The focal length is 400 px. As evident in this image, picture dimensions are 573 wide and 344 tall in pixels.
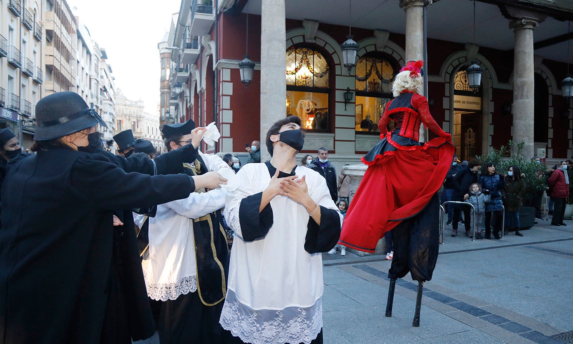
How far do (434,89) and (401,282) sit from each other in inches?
477

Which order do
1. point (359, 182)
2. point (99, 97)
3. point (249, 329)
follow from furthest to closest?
point (99, 97) > point (359, 182) > point (249, 329)

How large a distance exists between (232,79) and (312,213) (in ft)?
37.2

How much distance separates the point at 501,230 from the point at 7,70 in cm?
2705

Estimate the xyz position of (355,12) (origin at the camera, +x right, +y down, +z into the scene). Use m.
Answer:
(2.26, -5.21, 13.12)

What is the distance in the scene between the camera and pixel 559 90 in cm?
1852

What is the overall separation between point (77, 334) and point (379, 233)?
2.85m

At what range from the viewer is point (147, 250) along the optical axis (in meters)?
3.55

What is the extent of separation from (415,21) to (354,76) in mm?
4829

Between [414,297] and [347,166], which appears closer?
[414,297]

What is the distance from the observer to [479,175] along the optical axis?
372 inches

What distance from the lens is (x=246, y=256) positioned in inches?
98.4

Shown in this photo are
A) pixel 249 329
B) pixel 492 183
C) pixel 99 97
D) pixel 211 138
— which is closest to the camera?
pixel 249 329

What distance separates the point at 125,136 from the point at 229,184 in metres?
2.55

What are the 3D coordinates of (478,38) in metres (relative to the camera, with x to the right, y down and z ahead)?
(7.51, -5.20, 15.63)

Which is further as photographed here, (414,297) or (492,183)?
(492,183)

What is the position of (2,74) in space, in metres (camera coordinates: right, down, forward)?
(-16.45, -5.67, 23.22)

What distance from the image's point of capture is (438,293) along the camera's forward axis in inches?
191

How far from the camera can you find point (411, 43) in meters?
9.80

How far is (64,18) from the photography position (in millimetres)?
43062

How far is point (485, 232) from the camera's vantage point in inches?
355

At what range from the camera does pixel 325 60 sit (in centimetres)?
1446

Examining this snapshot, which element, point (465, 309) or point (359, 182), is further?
point (359, 182)
